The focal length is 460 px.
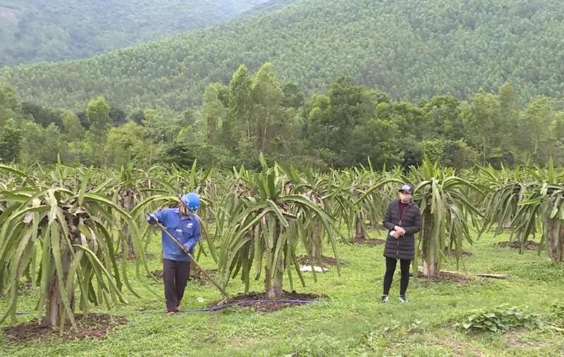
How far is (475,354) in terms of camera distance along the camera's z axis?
3.74 metres

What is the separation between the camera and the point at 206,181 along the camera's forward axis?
44.4ft

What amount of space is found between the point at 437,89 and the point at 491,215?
67.7 meters

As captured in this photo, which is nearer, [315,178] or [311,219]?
[311,219]

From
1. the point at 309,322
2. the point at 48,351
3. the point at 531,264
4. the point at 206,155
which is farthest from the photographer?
the point at 206,155

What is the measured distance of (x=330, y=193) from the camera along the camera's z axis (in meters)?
8.02

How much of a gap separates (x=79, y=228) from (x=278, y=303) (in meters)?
2.53

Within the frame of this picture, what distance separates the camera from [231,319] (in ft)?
16.7

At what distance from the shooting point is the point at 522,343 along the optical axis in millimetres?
3941

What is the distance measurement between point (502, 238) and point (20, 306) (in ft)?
39.1

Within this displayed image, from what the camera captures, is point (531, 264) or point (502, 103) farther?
point (502, 103)

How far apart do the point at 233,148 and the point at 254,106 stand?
354 centimetres

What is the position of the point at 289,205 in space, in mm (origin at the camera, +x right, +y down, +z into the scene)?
(96, 352, 5961)

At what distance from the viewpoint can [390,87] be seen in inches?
3137

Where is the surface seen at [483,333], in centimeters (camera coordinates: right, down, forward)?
(182, 139, 414)

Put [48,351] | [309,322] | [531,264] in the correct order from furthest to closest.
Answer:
[531,264] > [309,322] > [48,351]

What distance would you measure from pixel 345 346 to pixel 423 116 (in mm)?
40188

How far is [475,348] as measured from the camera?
3.84 meters

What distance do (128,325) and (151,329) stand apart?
0.87 feet

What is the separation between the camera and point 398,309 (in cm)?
547

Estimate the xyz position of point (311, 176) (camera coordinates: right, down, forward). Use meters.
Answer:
(0.52, -0.04, 8.20)

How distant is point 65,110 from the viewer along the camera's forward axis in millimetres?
61531

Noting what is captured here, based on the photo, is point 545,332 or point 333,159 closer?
point 545,332
